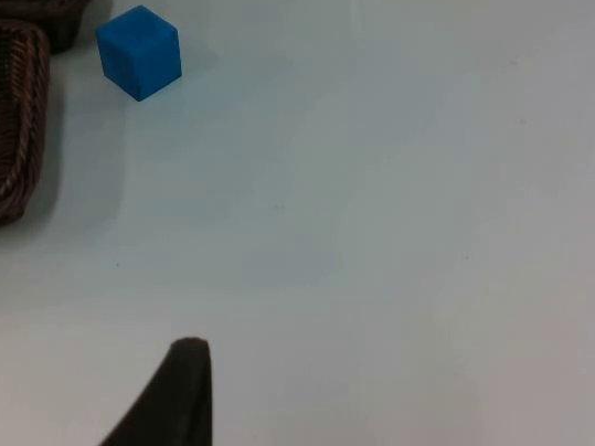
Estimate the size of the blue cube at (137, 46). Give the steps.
Actual size ≈ 6.7 cm
Edge pixels: (121, 16), (160, 89)
Size in pixels = √((160 - 121)² + (89 - 16)²) = 83 px
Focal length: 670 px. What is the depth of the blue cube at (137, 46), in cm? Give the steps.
Distance = focal length × actual size / size in pixels = 670 × 6.7 / 83 = 54.1 cm
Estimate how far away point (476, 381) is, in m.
0.41
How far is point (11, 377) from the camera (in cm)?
41.1
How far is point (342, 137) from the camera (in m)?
0.54
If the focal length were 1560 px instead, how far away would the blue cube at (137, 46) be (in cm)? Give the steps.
Distance = focal length × actual size / size in pixels = 1560 × 6.7 / 83 = 125.9 cm
